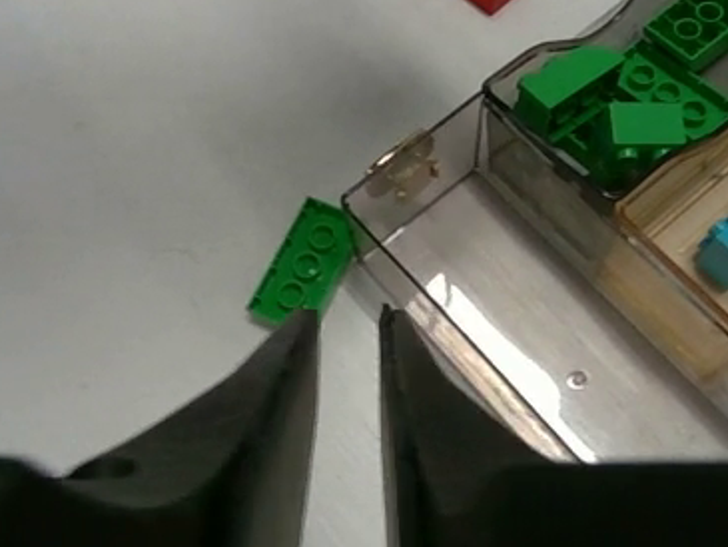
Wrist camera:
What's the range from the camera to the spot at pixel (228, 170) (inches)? 15.9
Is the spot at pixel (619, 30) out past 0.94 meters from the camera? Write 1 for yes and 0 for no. 0
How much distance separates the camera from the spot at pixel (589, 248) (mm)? 348
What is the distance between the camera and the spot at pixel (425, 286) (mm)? 369
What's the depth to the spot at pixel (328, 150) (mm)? 403
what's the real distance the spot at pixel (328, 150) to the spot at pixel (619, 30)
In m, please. 0.157
